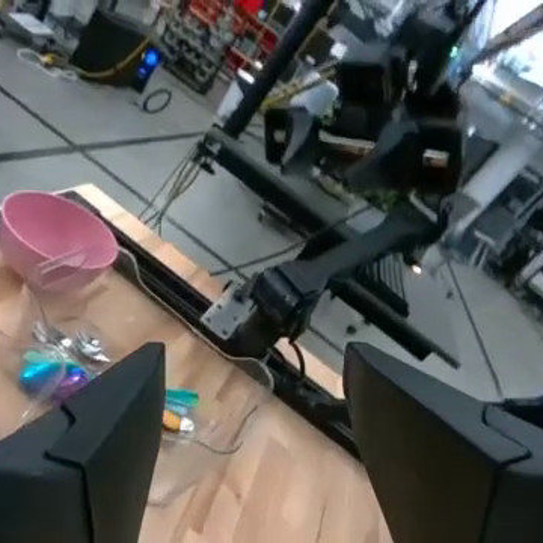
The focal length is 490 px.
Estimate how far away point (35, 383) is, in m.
0.484
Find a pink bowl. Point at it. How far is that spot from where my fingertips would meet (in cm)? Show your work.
Where the fingertips would meet: at (259, 361), depth: about 11.0 cm
Pink bowl: at (56, 242), depth: about 65.6 cm
Forward = object depth - fingertip depth = 65.6 - 11.0 = 54.6 cm
Right of the fingertips: about -22.1 cm
Down from the fingertips: about -6.5 cm
Total distance = sqrt(forward^2 + right^2 + down^2) = sqrt(54.6^2 + (-22.1)^2 + (-6.5)^2) = 59.3 cm
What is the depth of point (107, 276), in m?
0.702
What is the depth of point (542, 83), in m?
4.641
